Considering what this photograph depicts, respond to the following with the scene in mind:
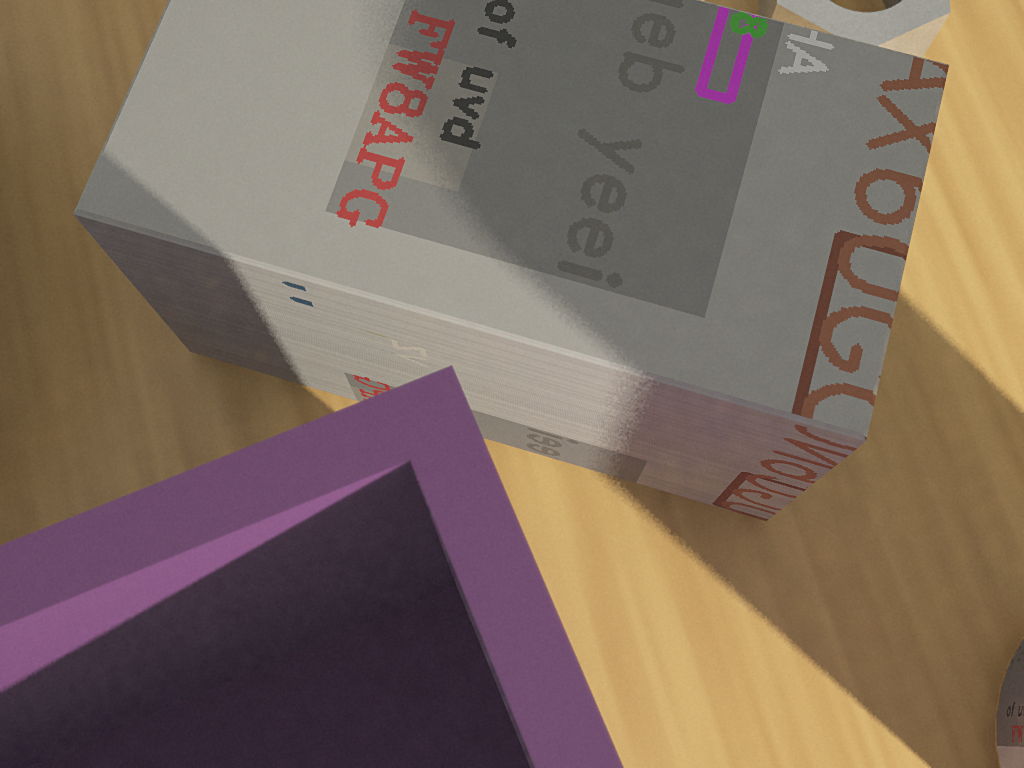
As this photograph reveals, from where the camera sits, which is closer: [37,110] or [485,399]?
[485,399]

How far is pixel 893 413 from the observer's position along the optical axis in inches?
9.96

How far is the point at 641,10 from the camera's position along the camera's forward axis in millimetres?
197

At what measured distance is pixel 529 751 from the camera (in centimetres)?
11.8

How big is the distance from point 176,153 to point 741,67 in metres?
0.094

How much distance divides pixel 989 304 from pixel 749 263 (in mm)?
103

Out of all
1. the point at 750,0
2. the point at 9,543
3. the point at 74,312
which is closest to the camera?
the point at 9,543

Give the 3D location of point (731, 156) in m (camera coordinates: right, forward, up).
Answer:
(0.036, 0.189, 0.037)

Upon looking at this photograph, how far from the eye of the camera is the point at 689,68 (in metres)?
0.194

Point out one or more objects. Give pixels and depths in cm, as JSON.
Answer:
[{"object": "box", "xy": [536, 219], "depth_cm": 18.6}]

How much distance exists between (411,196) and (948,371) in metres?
0.134

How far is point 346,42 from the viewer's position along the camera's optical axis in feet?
0.641

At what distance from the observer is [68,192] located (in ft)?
0.877

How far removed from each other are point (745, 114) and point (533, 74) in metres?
0.036

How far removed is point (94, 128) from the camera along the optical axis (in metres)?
0.272

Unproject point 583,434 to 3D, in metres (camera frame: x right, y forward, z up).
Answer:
(0.014, 0.222, -0.010)

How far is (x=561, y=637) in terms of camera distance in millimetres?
122

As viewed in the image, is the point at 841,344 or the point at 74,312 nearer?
the point at 841,344
